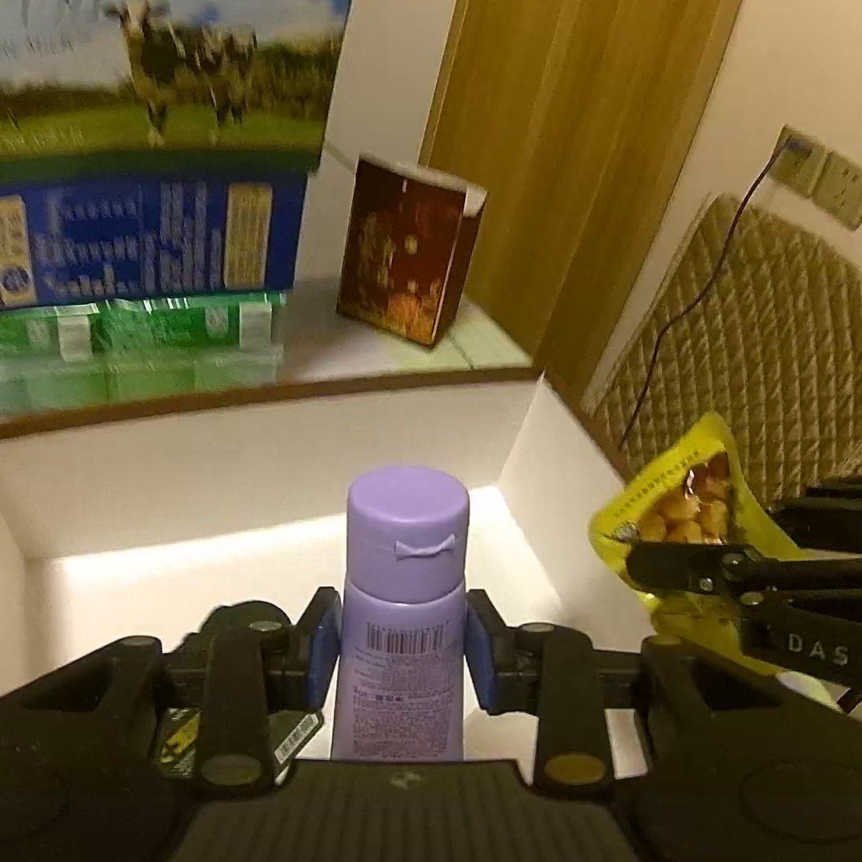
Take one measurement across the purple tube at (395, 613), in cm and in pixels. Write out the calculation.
Actual span ≈ 2.8 cm
Opposite edges: (343, 612), (465, 615)
Span in pixels = √((465 − 343)² + (615 − 612)²) = 122 px
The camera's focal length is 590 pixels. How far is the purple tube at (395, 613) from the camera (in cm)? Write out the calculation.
Depth = focal length × actual span ÷ span in pixels = 590 × 2.8 ÷ 122 = 13.5 cm
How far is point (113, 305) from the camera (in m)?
0.36
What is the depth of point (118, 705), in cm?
7.1
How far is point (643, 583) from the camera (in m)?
0.22
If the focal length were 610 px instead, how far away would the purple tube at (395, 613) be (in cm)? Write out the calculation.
Depth = focal length × actual span ÷ span in pixels = 610 × 2.8 ÷ 122 = 14.0 cm
